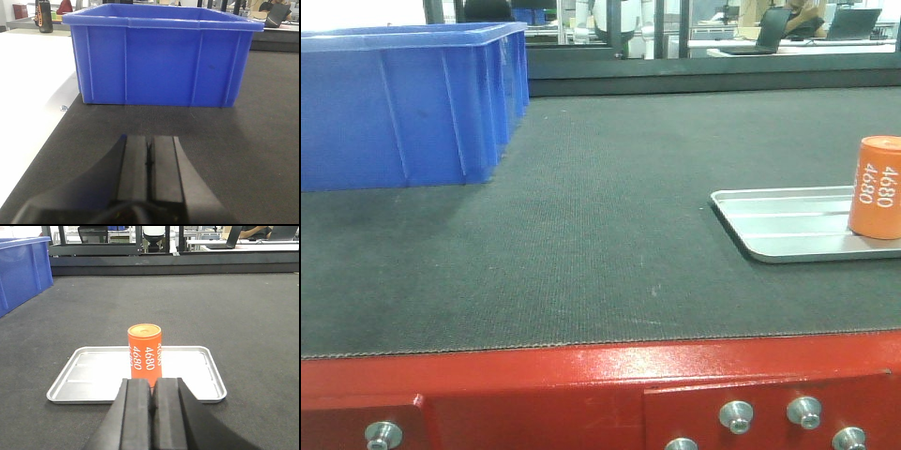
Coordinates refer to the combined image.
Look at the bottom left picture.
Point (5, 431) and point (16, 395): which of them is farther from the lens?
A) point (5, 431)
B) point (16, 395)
B) point (16, 395)
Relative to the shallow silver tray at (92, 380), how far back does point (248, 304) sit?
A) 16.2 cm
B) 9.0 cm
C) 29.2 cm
C) 29.2 cm
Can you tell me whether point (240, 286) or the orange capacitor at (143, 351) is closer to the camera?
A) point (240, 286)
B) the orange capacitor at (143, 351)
B) the orange capacitor at (143, 351)
